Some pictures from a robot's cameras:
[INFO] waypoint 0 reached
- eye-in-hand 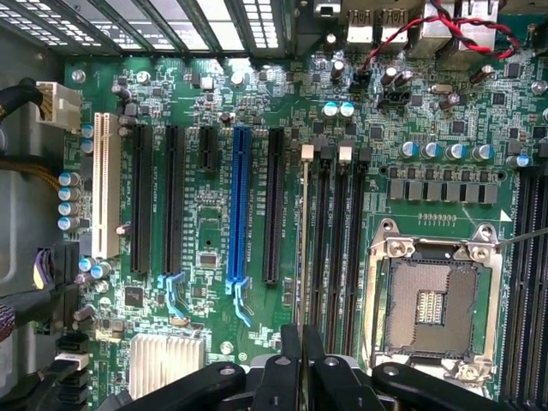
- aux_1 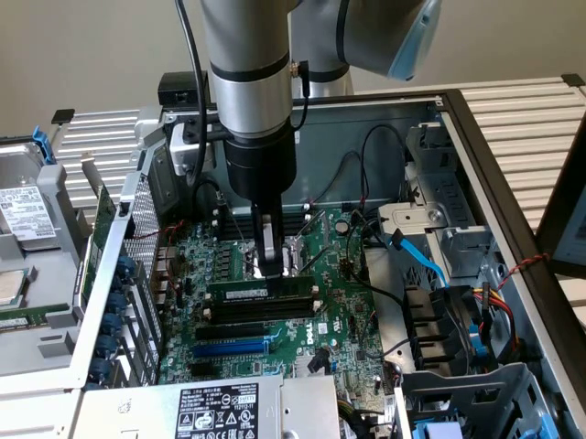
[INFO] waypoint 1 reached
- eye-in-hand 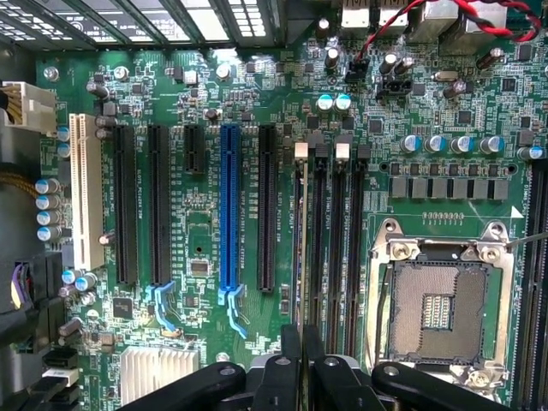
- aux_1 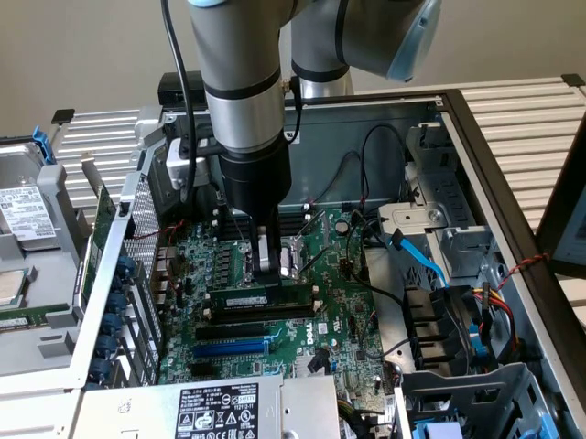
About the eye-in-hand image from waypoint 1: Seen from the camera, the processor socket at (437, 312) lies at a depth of 18.6 centimetres.
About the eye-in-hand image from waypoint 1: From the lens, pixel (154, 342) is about 20.3 centimetres away.
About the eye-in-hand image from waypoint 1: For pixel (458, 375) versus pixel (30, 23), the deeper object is pixel (458, 375).
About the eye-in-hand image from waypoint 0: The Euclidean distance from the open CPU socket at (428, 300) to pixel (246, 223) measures 11.7 centimetres.
